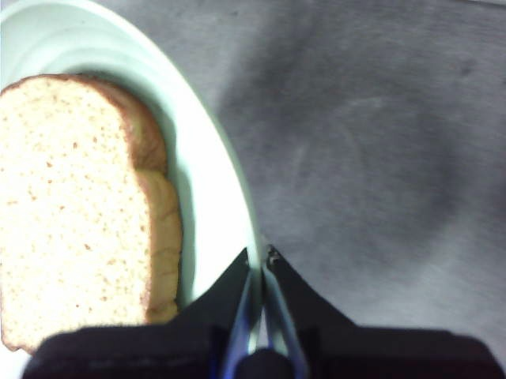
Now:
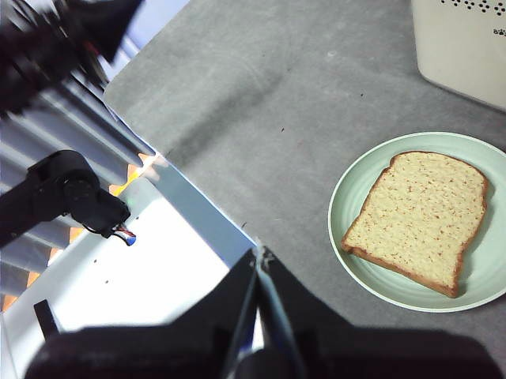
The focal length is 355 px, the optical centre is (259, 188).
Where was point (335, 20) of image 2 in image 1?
out of view
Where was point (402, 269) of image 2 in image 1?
hidden
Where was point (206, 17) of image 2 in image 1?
out of view
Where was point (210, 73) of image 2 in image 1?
hidden
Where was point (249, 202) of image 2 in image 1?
hidden
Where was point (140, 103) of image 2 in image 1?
out of view
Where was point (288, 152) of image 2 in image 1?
hidden
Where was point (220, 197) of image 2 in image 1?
hidden
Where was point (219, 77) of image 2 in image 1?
hidden
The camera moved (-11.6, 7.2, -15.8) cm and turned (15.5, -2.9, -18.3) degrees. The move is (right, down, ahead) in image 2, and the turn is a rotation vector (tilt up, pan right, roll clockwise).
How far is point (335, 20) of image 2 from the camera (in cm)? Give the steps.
Match in image 1: out of view, so can't triangulate
Depth ≈ 58.7 cm
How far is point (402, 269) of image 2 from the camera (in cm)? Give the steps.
Match in image 1: hidden, so can't triangulate
Depth ≈ 34.9 cm
